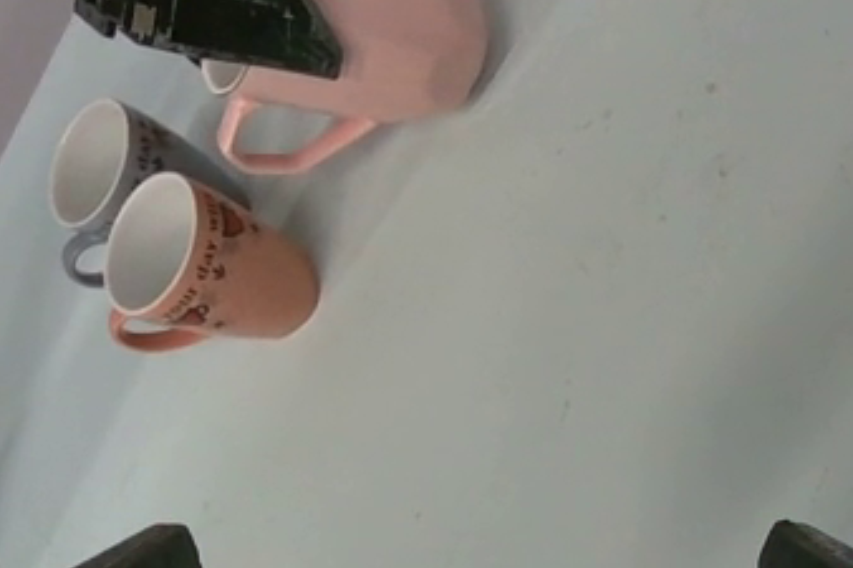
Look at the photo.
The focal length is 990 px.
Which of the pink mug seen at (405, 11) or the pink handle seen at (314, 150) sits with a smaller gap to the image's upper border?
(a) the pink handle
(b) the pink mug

(b)

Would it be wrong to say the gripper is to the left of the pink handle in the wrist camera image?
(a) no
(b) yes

(b)

